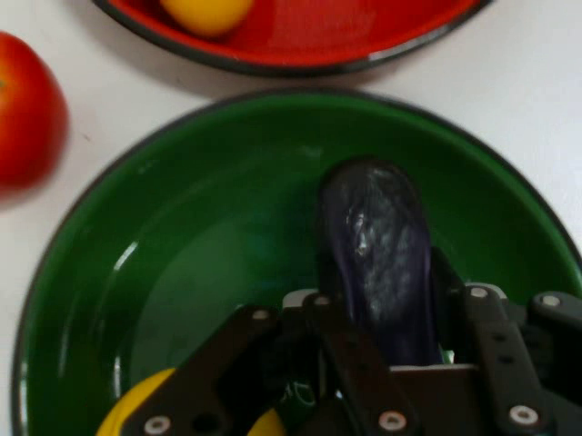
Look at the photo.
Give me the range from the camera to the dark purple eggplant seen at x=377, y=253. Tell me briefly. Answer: The distance from the camera to the dark purple eggplant seen at x=377, y=253 is 18.0 cm.
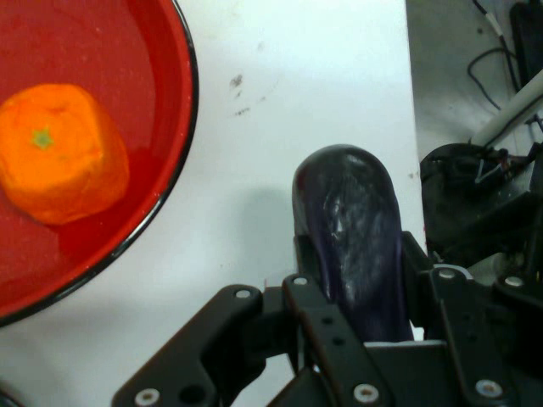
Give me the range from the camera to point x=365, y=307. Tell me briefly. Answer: The distance from the camera to point x=365, y=307 is 17.0 cm.
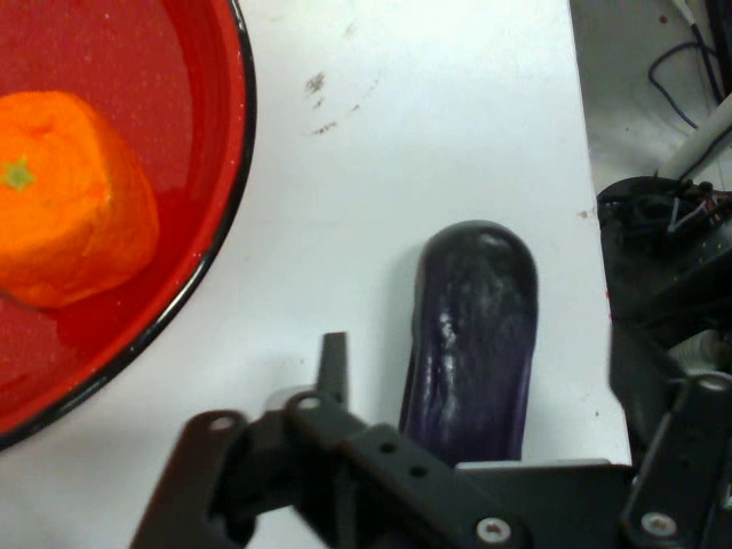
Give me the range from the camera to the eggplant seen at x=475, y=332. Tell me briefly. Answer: The distance from the camera to the eggplant seen at x=475, y=332 is 21.6 cm.
